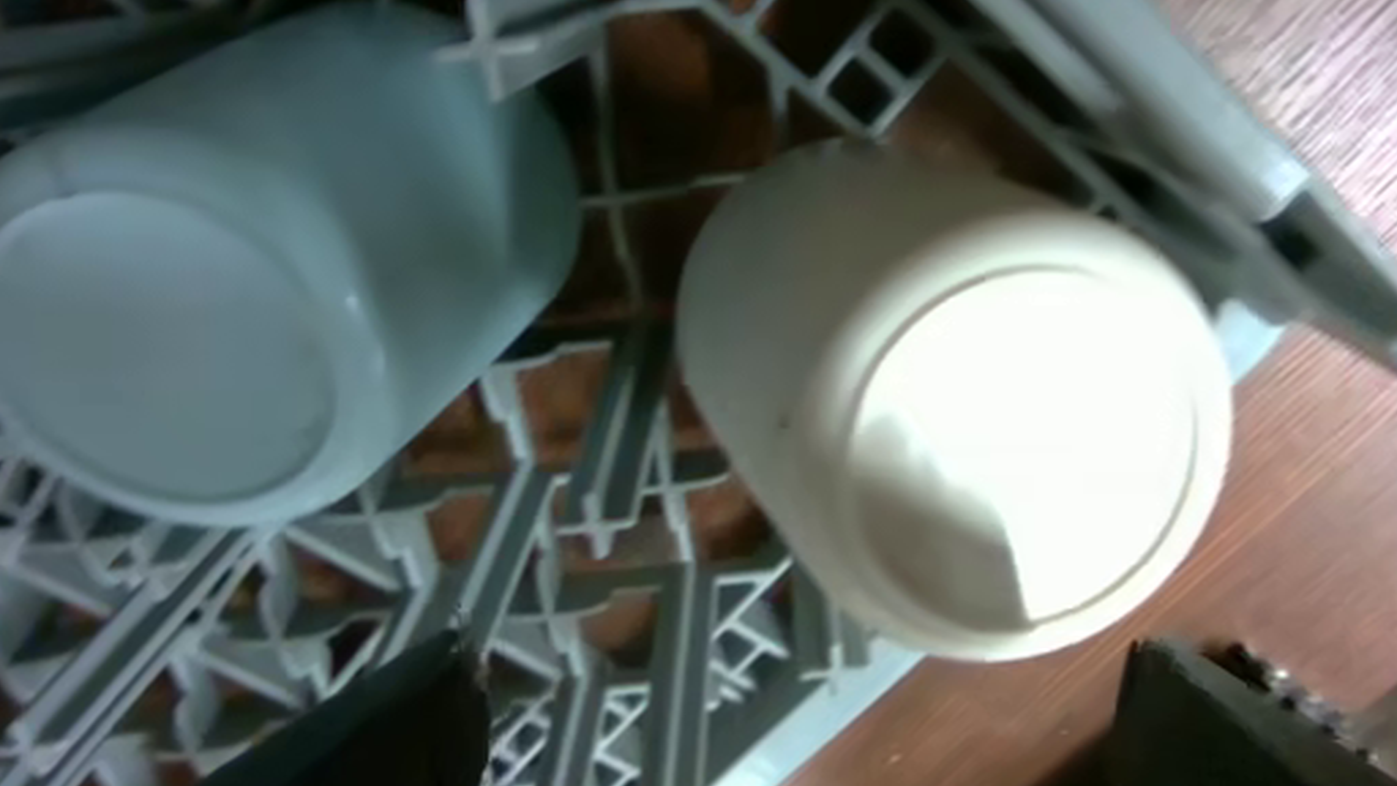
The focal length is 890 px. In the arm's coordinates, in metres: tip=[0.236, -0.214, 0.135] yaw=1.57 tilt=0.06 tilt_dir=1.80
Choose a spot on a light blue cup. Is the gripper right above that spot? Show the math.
Light blue cup: at (238, 277)
Going straight down, the gripper lands at: (793, 562)
Error right in the image ≈ -0.069 m
Error up in the image ≈ 0.035 m
Image right, in the arm's axes = (cos(yaw), sin(yaw)) = (cos(1.57), sin(1.57)) = (0.001, 1.000)
Image up, in the arm's axes = (-sin(yaw), cos(yaw)) = (-1.000, 0.001)
Move = error right × image right + error up × image up = -0.069 × (0.001, 1.000) + 0.035 × (-1.000, 0.001) = (-0.035, -0.069) m
Goal = tip + move = (0.236, -0.214) + (-0.035, -0.069) = (0.201, -0.283) m
Length of the move = √((-0.035)² + (-0.069)²) = 0.077 m
Lined up (within 0.02 m)? 0.077 ≥ 0.02, so no
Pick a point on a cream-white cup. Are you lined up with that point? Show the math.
Cream-white cup: at (975, 413)
Going straight down, the gripper lands at: (793, 562)
Error right in the image ≈ 0.022 m
Error up in the image ≈ 0.021 m
Image right, in the arm's axes = (cos(yaw), sin(yaw)) = (cos(1.57), sin(1.57)) = (0.001, 1.000)
Image up, in the arm's axes = (-sin(yaw), cos(yaw)) = (-1.000, 0.001)
Move = error right × image right + error up × image up = 0.022 × (0.001, 1.000) + 0.021 × (-1.000, 0.001) = (-0.021, 0.022) m
Goal = tip + move = (0.236, -0.214) + (-0.021, 0.022) = (0.215, -0.192) m
Length of the move = √((-0.021)² + 0.022²) = 0.030 m
Lined up (within 0.02 m)? 0.030 ≥ 0.02, so no
